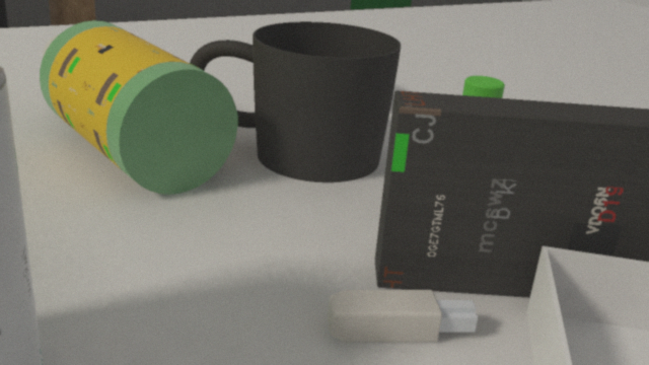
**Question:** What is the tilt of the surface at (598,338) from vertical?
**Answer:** 90°

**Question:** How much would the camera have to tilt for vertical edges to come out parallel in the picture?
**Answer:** 25°

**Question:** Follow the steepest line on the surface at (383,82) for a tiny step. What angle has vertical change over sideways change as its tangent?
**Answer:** 87°

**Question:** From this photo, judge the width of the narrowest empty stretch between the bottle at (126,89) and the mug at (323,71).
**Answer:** 0.5 cm

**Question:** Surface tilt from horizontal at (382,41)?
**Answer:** 88°

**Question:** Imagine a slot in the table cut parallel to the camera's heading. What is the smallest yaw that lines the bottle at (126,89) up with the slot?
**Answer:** 41°

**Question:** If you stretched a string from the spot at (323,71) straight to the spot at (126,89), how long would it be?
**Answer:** 9.9 cm

